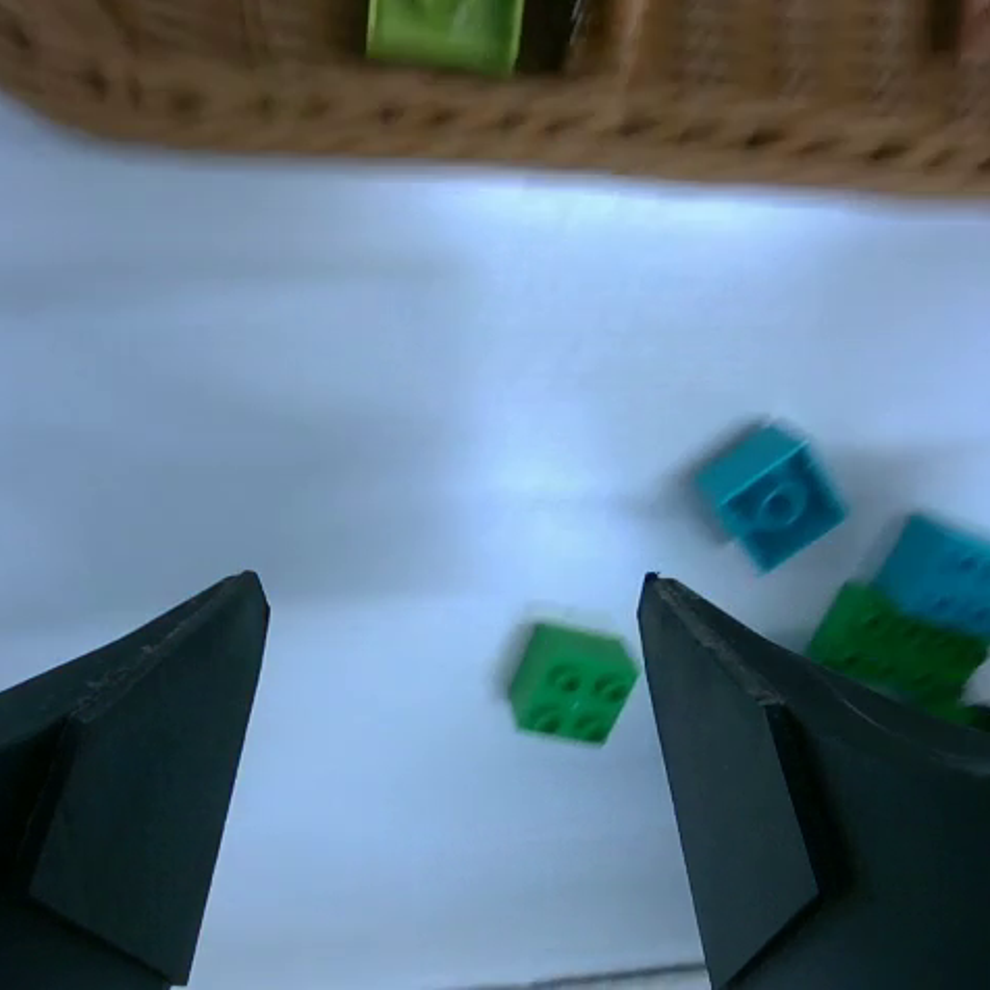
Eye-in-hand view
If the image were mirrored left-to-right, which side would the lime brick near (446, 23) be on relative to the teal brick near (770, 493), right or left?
right
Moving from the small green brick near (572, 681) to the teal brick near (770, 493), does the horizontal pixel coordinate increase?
yes
